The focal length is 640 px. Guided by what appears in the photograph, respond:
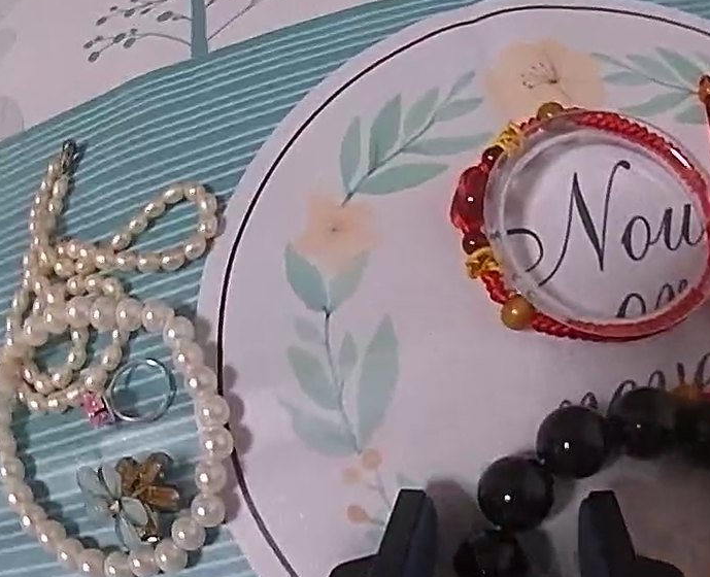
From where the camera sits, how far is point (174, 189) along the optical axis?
0.17 m

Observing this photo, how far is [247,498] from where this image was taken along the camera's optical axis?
136mm

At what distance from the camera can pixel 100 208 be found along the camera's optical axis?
0.573ft

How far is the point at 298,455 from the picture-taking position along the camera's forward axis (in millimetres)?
136

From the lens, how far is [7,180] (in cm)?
18.9

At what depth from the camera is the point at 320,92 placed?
0.17m

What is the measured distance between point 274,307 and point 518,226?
0.06m

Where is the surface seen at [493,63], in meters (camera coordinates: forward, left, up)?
(0.168, -0.036, 0.064)

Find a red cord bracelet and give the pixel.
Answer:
[599, 226]

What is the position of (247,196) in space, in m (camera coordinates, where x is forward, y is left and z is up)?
(0.165, 0.029, 0.024)

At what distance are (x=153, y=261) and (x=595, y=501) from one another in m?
0.12

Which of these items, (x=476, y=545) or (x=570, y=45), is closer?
(x=476, y=545)

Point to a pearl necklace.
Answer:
(104, 349)

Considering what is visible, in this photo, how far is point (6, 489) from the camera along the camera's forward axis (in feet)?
0.47

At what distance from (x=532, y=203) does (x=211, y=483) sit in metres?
0.10

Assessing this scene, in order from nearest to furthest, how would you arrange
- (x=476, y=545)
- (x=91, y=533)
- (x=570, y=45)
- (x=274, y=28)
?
1. (x=476, y=545)
2. (x=91, y=533)
3. (x=570, y=45)
4. (x=274, y=28)

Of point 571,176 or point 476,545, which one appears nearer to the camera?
point 476,545

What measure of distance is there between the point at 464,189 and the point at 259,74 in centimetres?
7.9

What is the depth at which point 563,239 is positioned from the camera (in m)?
0.14
